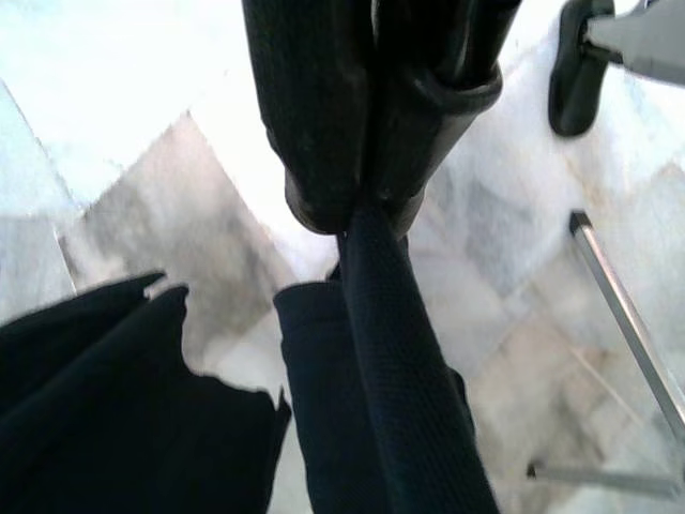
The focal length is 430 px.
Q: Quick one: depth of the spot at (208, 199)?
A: approx. 0.651 m
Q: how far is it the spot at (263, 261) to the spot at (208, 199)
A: approx. 0.127 m
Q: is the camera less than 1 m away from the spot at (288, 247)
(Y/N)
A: Y
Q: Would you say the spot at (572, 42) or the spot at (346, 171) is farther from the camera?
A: the spot at (572, 42)
